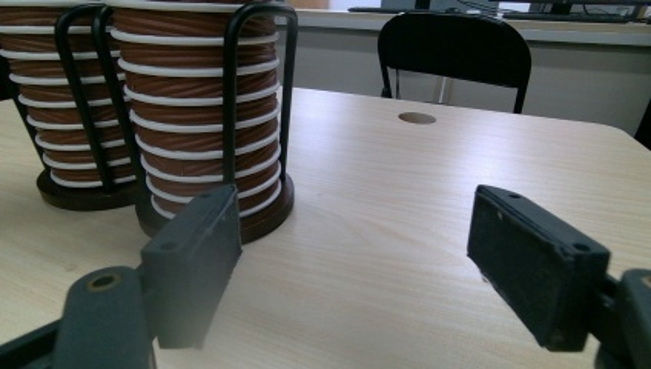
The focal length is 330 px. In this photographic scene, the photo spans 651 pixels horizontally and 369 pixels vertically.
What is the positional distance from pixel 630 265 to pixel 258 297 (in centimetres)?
21.9

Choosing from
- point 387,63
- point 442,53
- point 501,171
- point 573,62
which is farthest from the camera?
point 573,62

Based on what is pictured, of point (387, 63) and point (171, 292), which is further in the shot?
point (387, 63)

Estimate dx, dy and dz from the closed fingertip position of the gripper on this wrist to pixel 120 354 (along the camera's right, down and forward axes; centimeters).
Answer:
(-3.7, 1.7, -6.6)

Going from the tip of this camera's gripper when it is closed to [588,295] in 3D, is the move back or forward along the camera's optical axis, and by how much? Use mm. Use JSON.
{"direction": "back", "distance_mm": 47}

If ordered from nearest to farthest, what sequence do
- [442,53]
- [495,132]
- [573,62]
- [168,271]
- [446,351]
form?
[168,271], [446,351], [495,132], [442,53], [573,62]

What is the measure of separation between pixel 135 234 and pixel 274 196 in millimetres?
91

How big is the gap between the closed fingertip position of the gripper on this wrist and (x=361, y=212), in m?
0.13

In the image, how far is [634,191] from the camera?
0.919 feet

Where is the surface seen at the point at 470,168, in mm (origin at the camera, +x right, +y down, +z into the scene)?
(136, -15, 312)

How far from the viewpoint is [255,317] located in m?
0.16

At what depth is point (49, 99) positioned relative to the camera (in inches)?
8.08

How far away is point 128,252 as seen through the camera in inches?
7.77

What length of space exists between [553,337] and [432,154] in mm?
283

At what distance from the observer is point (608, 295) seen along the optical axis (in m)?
0.06

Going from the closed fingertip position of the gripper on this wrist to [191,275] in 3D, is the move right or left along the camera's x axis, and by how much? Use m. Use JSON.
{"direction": "left", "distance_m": 0.035}

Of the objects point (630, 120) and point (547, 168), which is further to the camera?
point (630, 120)

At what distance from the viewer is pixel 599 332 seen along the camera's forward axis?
0.06 metres

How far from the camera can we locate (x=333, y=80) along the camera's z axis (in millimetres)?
1656

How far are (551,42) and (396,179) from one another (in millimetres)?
1406

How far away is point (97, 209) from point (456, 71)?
960 millimetres

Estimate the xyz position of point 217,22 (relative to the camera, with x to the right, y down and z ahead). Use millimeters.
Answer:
(-51, -76, 156)

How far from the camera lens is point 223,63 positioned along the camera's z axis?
0.16 metres

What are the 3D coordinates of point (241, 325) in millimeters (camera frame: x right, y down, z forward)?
(-39, 66, 156)

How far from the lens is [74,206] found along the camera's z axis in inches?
9.14

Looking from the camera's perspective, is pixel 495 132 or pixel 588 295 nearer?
pixel 588 295

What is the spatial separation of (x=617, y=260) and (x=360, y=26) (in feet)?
4.87
